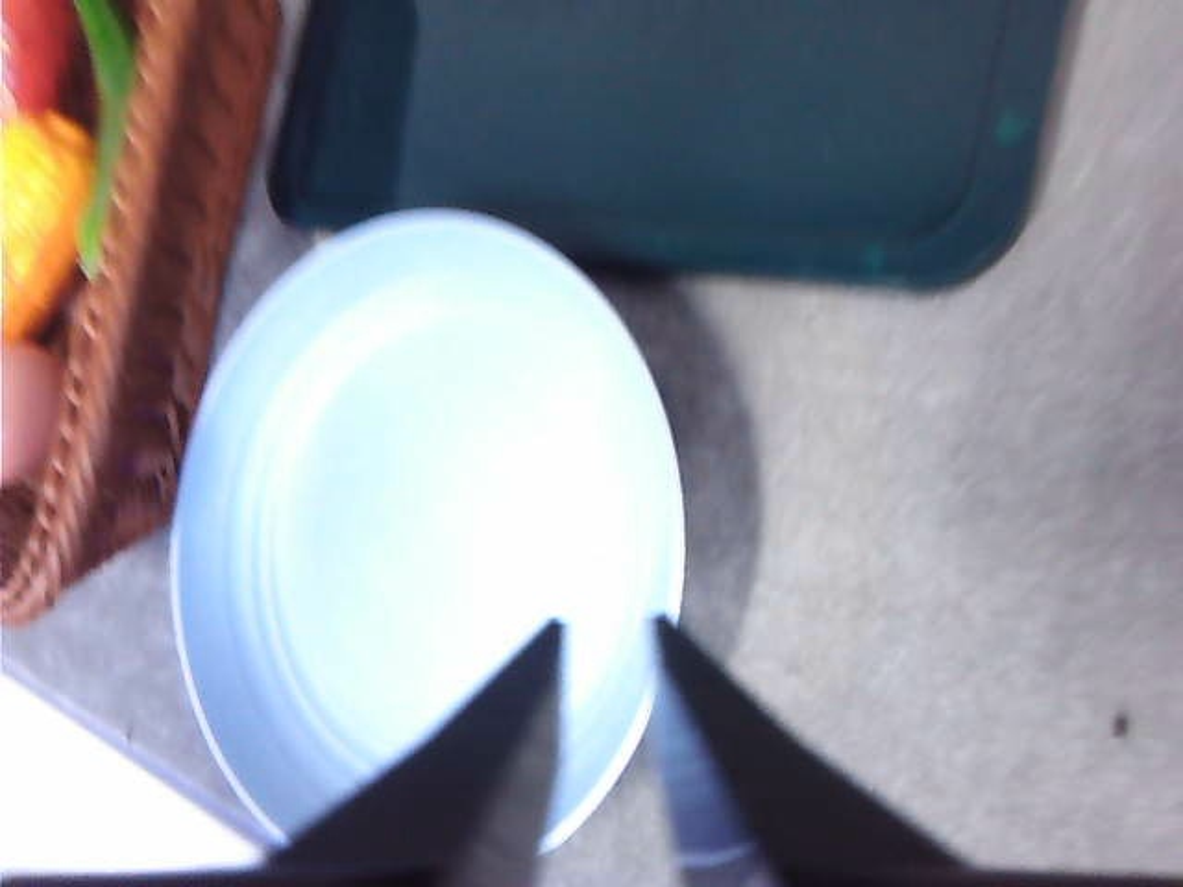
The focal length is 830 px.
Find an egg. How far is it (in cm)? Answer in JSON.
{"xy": [30, 370], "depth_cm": 34.9}
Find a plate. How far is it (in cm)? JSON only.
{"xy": [429, 472], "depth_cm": 27.1}
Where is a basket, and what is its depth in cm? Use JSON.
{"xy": [137, 337], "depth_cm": 29.3}
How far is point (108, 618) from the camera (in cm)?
35.4
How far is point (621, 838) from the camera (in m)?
0.23
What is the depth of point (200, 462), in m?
0.29
